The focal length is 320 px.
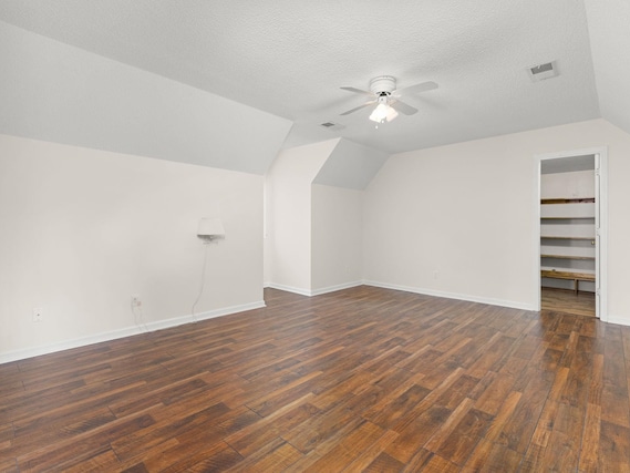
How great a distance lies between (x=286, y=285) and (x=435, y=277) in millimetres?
2811

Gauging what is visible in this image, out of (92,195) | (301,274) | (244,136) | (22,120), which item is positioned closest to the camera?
(22,120)

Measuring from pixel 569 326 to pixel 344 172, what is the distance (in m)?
4.02

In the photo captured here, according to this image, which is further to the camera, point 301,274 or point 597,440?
point 301,274

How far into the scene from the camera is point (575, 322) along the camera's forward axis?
13.8 ft

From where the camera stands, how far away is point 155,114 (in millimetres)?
3338

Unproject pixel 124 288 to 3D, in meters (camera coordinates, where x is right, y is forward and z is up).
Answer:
(-2.15, 3.55, -0.59)

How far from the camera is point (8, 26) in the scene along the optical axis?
2215 millimetres

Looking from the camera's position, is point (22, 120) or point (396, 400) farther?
point (22, 120)

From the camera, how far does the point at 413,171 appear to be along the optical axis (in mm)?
6108

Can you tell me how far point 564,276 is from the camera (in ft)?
19.6

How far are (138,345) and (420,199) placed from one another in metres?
5.05

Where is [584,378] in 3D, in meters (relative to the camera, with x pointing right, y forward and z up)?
(2.20, 2.66, -1.16)

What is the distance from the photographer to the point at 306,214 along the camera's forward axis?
5900 millimetres

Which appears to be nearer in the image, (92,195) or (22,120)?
(22,120)

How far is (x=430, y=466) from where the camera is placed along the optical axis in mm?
1661

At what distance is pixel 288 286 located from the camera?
6243 millimetres

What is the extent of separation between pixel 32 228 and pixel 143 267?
3.55ft

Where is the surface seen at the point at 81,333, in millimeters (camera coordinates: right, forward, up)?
(-2420, 3239, -1008)

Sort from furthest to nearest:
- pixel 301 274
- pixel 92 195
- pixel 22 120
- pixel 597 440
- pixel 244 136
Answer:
pixel 301 274
pixel 244 136
pixel 92 195
pixel 22 120
pixel 597 440

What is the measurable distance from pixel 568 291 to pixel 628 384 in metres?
4.37

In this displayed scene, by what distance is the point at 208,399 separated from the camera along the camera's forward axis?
228cm

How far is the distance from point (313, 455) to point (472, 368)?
1781mm
